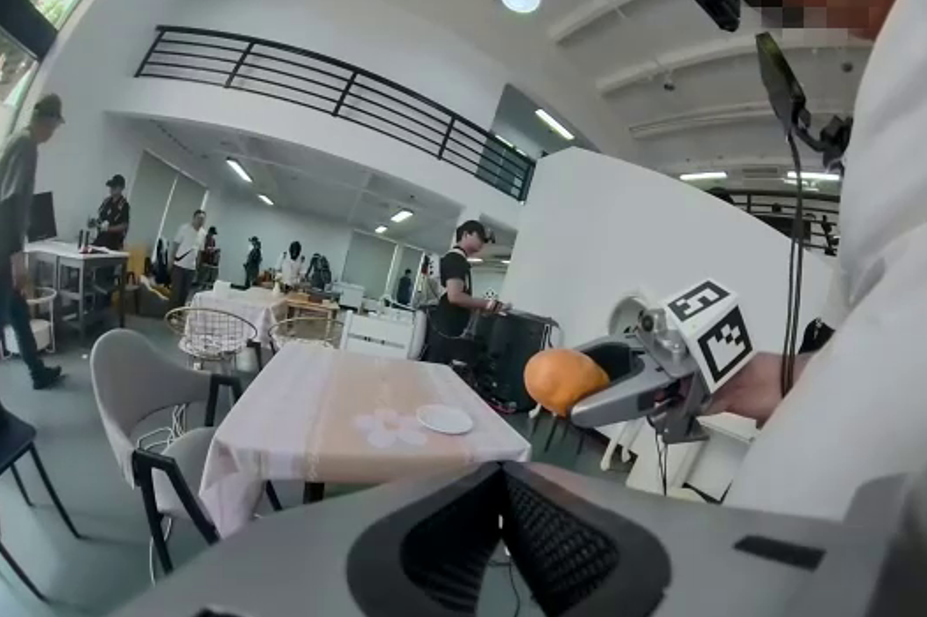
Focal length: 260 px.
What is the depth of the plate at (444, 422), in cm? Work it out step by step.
Real size ≈ 15.4 cm
Edge pixels: (416, 419), (473, 419)
Size in the image = 473 - 416 = 57 px
Distance = focal length × real size / size in the image = 260 × 15.4 / 57 = 70.2 cm
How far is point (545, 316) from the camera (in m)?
3.430
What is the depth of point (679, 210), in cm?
222.8
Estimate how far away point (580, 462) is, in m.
2.050
